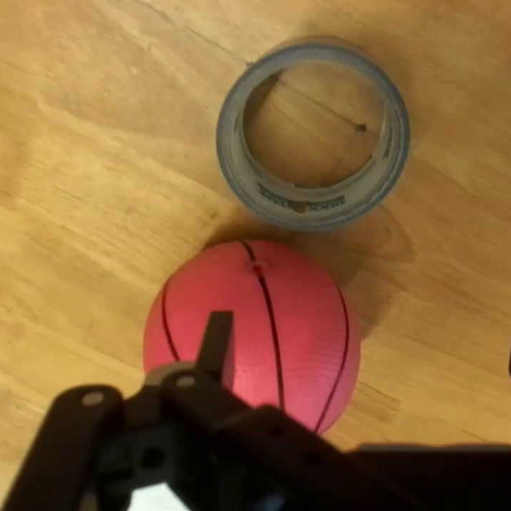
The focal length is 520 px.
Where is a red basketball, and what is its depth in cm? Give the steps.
Location: (257, 279)
Edge pixels: (161, 290), (358, 359)
Size in pixels = √((358 - 161)² + (359 - 290)²) = 209 px
Real size ≈ 10.5 cm
Distance from the camera = focal length · real size / size in pixels = 520 · 10.5 / 209 = 26.1 cm
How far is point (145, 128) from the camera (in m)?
0.301
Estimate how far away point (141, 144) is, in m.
0.305
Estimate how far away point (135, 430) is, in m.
0.109
